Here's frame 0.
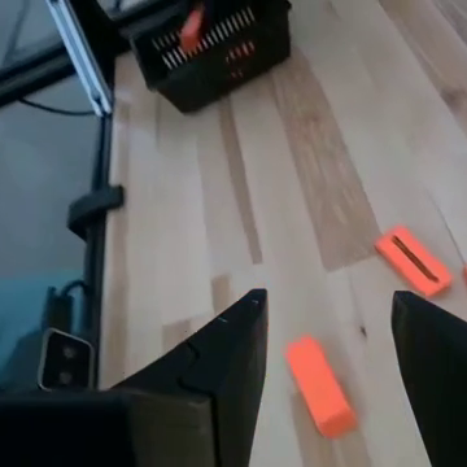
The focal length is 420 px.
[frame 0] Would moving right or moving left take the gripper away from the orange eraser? left
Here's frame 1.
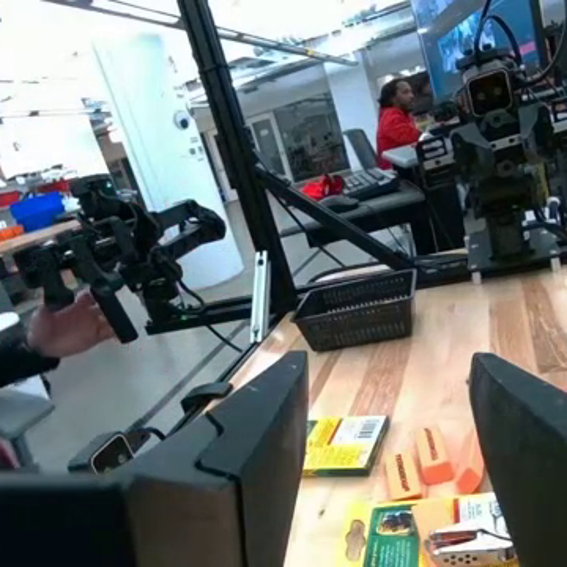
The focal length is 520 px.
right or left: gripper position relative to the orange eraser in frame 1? left
